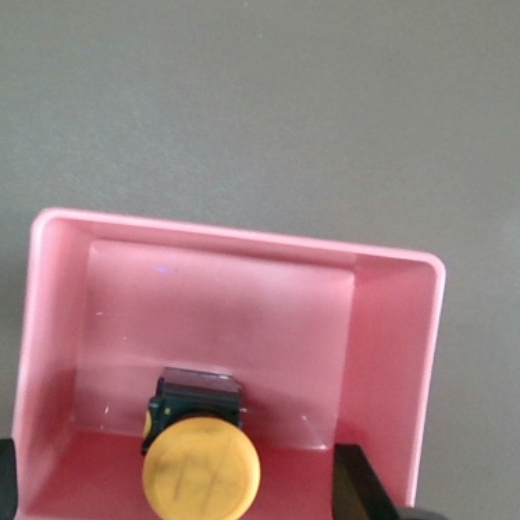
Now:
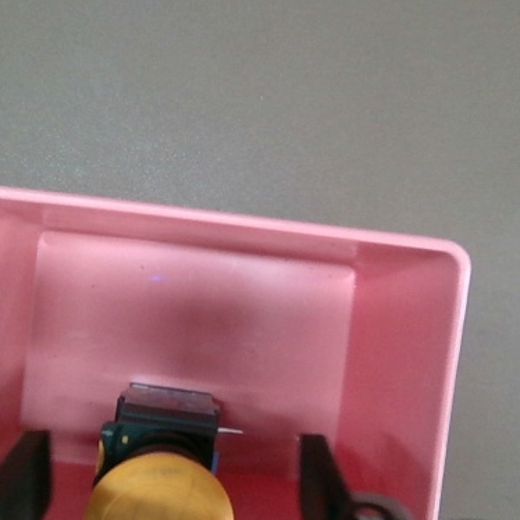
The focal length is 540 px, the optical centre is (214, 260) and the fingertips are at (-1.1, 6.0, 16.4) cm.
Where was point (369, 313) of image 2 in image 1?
[365, 311]
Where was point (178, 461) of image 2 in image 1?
[217, 423]
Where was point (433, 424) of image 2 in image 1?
[413, 407]
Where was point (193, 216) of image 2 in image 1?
[222, 232]
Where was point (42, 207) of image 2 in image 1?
[101, 224]
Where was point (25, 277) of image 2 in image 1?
[80, 279]
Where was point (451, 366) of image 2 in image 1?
[428, 355]
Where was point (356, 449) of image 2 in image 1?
[352, 425]
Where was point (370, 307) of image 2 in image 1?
[366, 306]
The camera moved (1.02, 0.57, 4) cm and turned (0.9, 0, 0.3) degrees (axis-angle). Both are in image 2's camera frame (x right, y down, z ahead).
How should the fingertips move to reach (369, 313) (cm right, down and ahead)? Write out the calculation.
Match in image 1: (365, 311)
Lens distortion: small
Corrected for the turn = (365, 311) rotated by (-0.9, 0, -0.3) degrees = (366, 319)
Parallax in y = 319 - 313 = 6 px, too small to triangulate
Depth by eye ≈ 20.3 cm
Right of the camera = (x - centre x) × depth / focal length = (369 - 214) × 20.3 / 540 = 5.8 cm
Down from the camera = (y - centre y) × depth / focal length = (313 - 260) × 20.3 / 540 = 2.0 cm
From the fingertips = (right, down, depth) - fingertips = (5.8, 2.0, 20.3) - (-1.1, 6.0, 16.4) = (6.9, -4.0, 3.9) cm
Would the fingertips close on that exact spot? no
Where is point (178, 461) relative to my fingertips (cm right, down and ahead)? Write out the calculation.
Match in image 1: (217, 423)
Lens distortion: small
Corrected for the turn = (217, 423) rotated by (-0.9, 0, -0.3) degrees = (218, 432)
Parallax in x = 218 - 178 = 40 px
Pixels from centre = 218 - 214 = 4 px
Depth = (focal length × move right - pixels from centre × move ahead) / parallax = (540 × 1.02 - 4 × 4) / 40 = (550.8 - 16) / 40 = 534.8 / 40 = 13.4 cm
Right of the camera = (x - centre x) × depth / focal length = (178 - 214) × 13.4 / 540 = -0.9 cm
Down from the camera = (y - centre y) × depth / focal length = (461 - 260) × 13.4 / 540 = 5.0 cm
From the fingertips = (right, down, depth) - fingertips = (-0.9, 5.0, 13.4) - (-1.1, 6.0, 16.4) = (0.2, -1.0, -3.0) cm
Would the fingertips close on that exact spot? maybe
